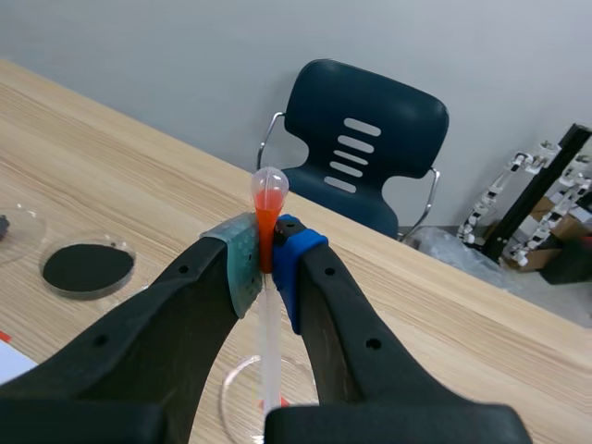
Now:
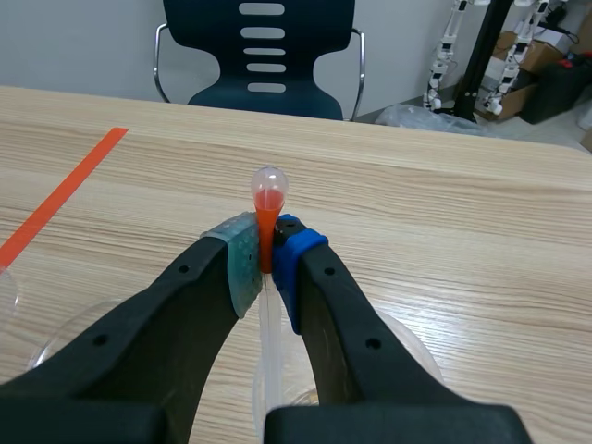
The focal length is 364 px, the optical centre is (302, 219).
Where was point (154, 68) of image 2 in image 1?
[262, 143]
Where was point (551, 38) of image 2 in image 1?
[581, 215]
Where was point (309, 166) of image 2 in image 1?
[411, 290]
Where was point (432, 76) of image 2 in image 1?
[472, 214]
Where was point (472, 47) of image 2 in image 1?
[513, 201]
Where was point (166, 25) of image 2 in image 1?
[282, 113]
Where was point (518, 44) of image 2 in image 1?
[553, 213]
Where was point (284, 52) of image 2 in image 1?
[367, 163]
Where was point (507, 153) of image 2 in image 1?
[559, 328]
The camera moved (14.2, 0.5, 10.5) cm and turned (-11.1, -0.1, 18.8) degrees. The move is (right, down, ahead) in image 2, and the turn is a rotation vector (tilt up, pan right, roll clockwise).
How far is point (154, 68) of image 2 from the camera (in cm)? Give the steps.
Match in image 1: (262, 143)
Lens distortion: small
Without the rotation = (262, 143) rotated by (11.1, 0.1, -18.8) degrees = (225, 85)
Disparity in x = 225 - 154 = 71 px
Pixels from centre = 225 - 302 = -77 px
Depth = (focal length · move right - pixels from centre · move ahead) / disparity = (364 · 14.2 - (-77) · 10.5) / 71 = (5168.8 - (-808.5)) / 71 = 5977.3 / 71 = 84.2 cm
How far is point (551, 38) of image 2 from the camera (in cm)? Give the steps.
Match in image 1: (581, 215)
Lens distortion: too large to triangulate
Depth ≈ 146.4 cm
